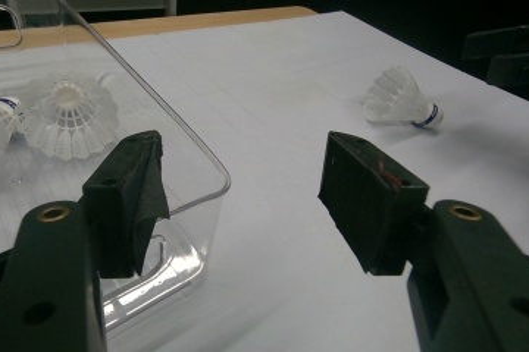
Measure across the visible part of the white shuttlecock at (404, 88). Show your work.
Physical span ≈ 5.6 cm
Endpoints: (402, 124), (406, 70)
Span in pixels = √((406 - 402)² + (124 - 70)²) = 54 px
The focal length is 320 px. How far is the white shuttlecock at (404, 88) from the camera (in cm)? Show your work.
Distance from the camera = focal length · physical span / span in pixels = 320 · 5.6 / 54 = 33.2 cm
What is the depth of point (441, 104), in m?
0.41
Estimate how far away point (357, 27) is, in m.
0.57
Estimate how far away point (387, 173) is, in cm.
8.1
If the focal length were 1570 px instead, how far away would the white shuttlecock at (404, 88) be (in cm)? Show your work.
Distance from the camera = focal length · physical span / span in pixels = 1570 · 5.6 / 54 = 162.8 cm
